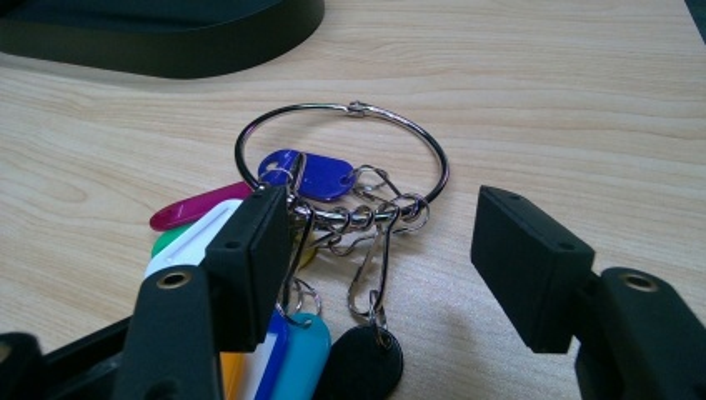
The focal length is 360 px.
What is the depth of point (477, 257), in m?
0.102
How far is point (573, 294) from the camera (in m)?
0.070
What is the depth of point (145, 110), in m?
0.207
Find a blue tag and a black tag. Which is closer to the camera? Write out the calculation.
Blue tag: at (327, 182), depth ≈ 15.0 cm
Black tag: at (362, 375), depth ≈ 10.4 cm
Depths: 10.4 < 15.0
Answer: black tag
